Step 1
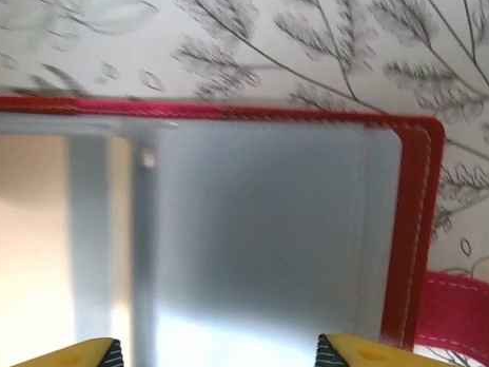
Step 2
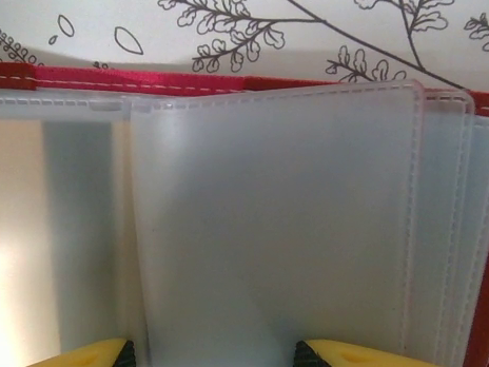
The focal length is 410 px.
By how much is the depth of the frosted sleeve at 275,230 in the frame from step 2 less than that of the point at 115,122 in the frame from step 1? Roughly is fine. 3 cm.
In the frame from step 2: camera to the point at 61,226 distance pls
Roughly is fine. 9 cm.
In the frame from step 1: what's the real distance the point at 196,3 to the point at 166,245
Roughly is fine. 7 cm.
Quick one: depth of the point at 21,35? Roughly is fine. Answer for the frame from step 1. 12 cm.
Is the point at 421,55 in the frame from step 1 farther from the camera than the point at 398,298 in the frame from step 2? Yes.
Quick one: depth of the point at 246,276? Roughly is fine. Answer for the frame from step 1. 11 cm.
